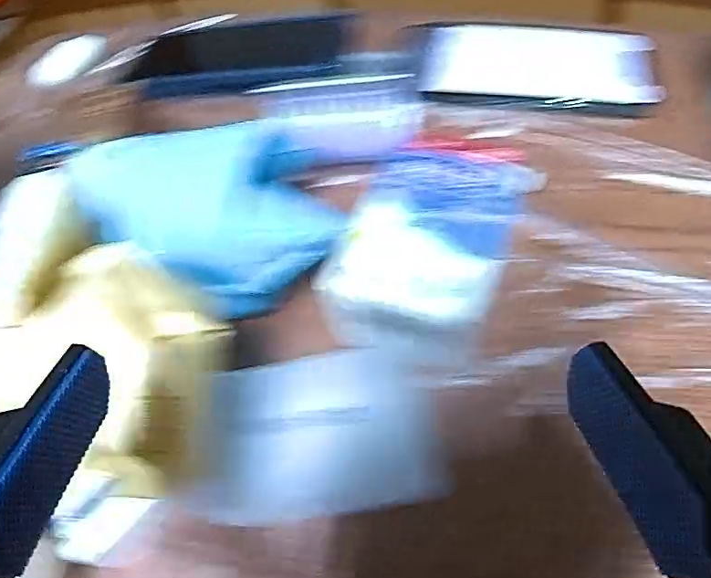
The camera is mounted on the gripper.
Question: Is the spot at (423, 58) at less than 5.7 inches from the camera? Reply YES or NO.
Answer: NO

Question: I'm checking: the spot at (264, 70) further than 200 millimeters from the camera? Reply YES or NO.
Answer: YES

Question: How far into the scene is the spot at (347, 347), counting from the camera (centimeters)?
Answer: 22.2

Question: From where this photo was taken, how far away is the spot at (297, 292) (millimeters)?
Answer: 241

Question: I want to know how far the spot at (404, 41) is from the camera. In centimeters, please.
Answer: 31.2

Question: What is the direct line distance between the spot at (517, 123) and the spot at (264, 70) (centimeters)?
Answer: 14.7

